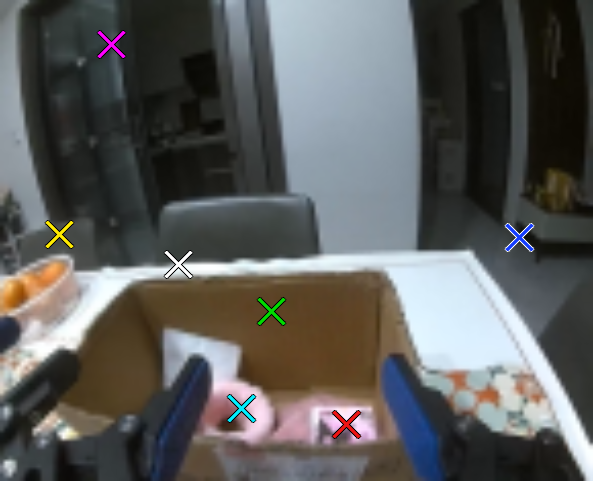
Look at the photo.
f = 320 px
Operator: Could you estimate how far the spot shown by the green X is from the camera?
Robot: About 10.3 inches.
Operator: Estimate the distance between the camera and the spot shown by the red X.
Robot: Maybe 8.3 inches.
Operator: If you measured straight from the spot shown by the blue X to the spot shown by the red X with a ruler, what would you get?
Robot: Best guess: 98.8 inches.
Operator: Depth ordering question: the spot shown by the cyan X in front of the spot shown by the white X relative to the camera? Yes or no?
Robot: yes
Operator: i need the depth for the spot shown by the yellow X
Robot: Roughly 28.1 inches.
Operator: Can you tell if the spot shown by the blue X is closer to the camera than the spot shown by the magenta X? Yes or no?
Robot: no
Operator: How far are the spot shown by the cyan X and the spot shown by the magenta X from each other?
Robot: Roughly 72.0 inches.
